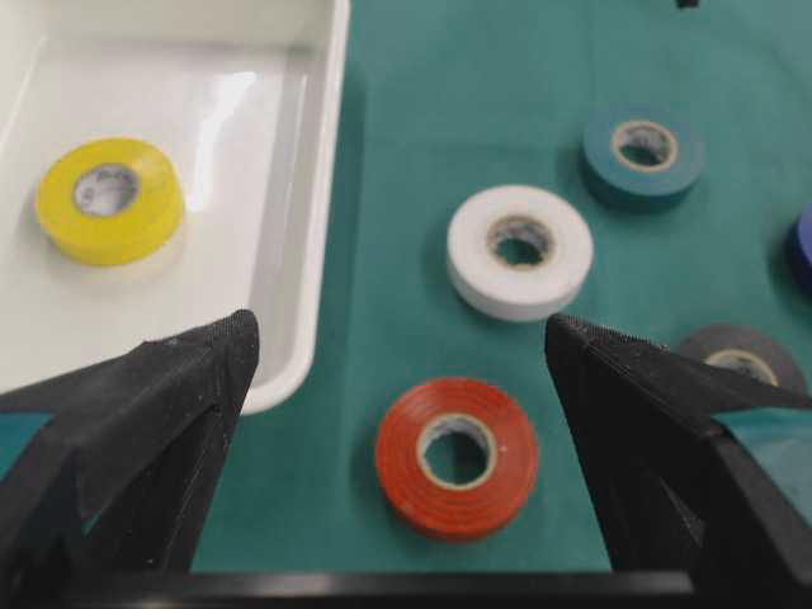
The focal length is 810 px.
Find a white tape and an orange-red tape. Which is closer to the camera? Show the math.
White tape: at (528, 288), depth: about 41.1 cm
Orange-red tape: at (466, 513), depth: about 35.2 cm
Comparison: 35.2 < 41.1
Closer to the camera: orange-red tape
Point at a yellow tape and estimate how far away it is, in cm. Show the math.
Pixel: (111, 197)
Opposite edges: (44, 229), (175, 176)
Size in pixels = sqrt((175 - 44)^2 + (229 - 176)^2) = 141 px
Actual size: about 7.3 cm
Distance from the camera = focal length * actual size / size in pixels = 810 * 7.3 / 141 = 41.9 cm
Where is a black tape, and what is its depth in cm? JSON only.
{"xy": [742, 349], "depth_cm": 39.7}
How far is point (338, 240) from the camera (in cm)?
44.7
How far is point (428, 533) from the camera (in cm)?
35.4
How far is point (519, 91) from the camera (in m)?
0.507
